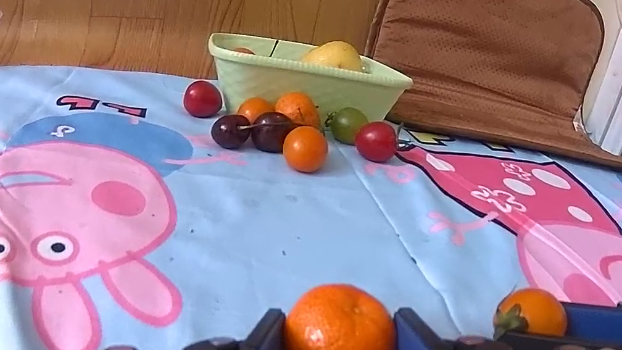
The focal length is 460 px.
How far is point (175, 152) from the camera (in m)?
0.278
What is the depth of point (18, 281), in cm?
14.8
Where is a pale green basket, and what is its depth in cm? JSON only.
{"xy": [268, 73], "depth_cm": 32.7}
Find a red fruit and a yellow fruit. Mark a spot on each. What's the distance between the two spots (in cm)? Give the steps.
Red fruit: pixel (203, 101), depth ~ 33.5 cm
Yellow fruit: pixel (340, 54), depth ~ 43.9 cm
Offset in the image plane ~ 12.6 cm
Depth offset = 43.9 - 33.5 = 10.4 cm
Distance = sqrt(offset in the image plane**2 + depth offset**2) = sqrt(12.6**2 + 10.4**2) = 16.3 cm
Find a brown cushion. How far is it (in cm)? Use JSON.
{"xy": [497, 45], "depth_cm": 56.4}
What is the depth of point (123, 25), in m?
0.443
